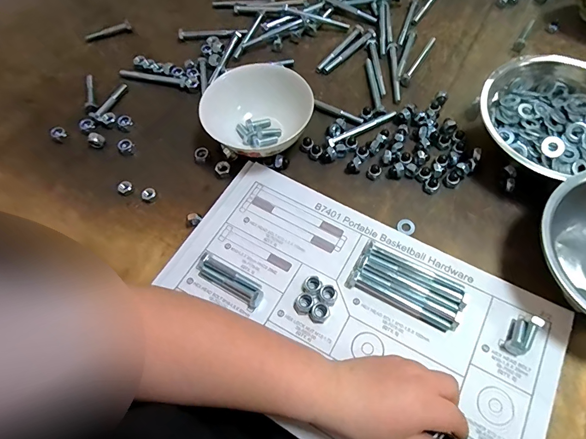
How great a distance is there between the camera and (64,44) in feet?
1.926

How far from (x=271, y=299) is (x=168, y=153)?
24.7 cm

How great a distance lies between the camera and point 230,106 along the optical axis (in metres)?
0.461

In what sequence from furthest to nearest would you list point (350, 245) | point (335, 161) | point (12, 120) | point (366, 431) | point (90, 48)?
point (90, 48) > point (12, 120) > point (335, 161) > point (350, 245) > point (366, 431)

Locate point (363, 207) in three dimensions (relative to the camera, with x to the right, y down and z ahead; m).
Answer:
(0.085, -0.014, 0.424)

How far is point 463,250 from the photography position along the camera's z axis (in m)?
0.384

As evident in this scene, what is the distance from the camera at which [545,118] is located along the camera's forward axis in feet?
1.396

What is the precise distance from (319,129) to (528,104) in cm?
26.7

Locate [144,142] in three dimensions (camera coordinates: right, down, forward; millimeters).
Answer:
(-197, -103, 503)

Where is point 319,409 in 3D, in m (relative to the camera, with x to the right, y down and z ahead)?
(0.019, 0.136, 0.257)

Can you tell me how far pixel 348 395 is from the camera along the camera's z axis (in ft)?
0.850

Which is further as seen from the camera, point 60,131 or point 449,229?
point 60,131

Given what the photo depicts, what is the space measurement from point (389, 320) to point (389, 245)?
3.21 inches

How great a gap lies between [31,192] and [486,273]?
54.3cm

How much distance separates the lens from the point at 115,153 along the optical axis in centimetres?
50.0

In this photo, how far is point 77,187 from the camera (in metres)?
0.474

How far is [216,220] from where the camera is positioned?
1.377ft

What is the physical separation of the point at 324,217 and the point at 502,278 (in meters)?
0.201

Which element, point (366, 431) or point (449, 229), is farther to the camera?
point (449, 229)

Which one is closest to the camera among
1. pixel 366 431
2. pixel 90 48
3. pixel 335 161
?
pixel 366 431

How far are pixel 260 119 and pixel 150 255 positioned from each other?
0.214 meters

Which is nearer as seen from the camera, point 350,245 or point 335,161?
point 350,245

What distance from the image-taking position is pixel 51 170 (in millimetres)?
491
